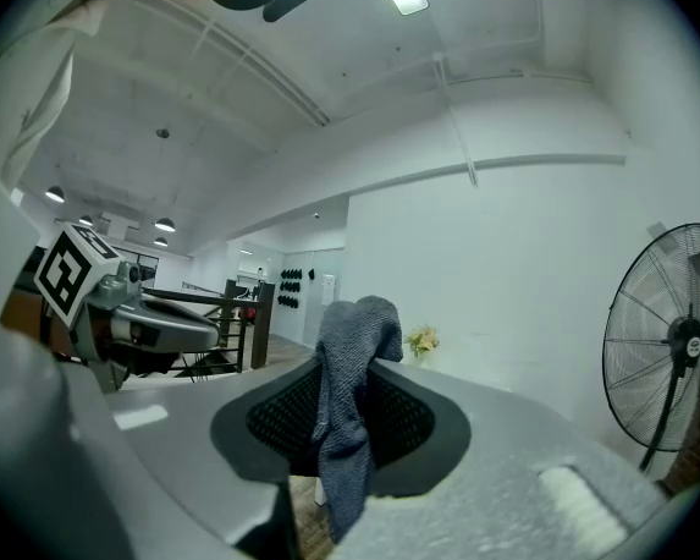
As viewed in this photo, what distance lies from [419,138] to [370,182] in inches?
21.85

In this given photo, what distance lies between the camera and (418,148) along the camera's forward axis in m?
1.214

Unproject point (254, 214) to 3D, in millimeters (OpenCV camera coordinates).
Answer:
(-1443, -980, 2494)

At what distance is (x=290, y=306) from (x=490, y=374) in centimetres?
437.7

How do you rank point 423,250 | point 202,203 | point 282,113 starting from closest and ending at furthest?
point 423,250
point 282,113
point 202,203

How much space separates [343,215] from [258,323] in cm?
248.6

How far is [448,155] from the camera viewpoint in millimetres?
1074

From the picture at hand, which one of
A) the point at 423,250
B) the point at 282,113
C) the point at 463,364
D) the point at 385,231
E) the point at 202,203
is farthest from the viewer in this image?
the point at 202,203

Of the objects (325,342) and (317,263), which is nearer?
(325,342)

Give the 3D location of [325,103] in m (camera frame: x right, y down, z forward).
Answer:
(-0.272, -2.049, 1.607)

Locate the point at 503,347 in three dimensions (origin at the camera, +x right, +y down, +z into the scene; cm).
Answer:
(83.8, 38.0, 82.0)

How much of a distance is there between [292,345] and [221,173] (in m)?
4.104

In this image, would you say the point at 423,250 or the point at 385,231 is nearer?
the point at 423,250

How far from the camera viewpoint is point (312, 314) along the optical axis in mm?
4099

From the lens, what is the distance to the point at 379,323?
0.354 feet

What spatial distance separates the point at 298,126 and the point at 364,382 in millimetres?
3084

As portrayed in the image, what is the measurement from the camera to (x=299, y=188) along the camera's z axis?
1943 mm

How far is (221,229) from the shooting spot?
3.297 m

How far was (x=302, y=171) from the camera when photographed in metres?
1.987

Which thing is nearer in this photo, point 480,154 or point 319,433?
point 319,433

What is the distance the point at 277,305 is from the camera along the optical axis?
483.6 centimetres

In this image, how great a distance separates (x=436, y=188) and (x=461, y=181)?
17.8cm

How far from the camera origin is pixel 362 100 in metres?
1.518
